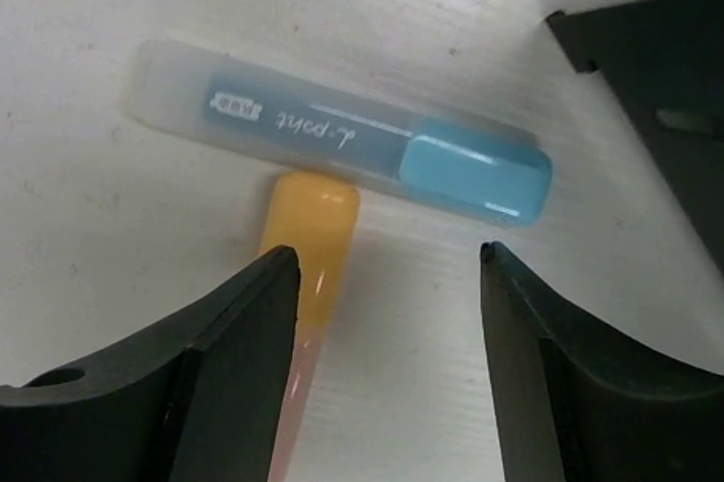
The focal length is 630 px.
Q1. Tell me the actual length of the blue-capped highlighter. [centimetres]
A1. about 12.0 centimeters

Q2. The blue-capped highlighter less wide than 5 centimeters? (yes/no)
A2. yes

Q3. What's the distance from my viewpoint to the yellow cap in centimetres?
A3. about 16.9 centimeters

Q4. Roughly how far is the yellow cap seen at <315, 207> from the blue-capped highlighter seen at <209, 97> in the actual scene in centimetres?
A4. about 4.0 centimeters

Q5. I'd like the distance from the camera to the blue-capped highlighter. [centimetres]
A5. about 16.3 centimeters

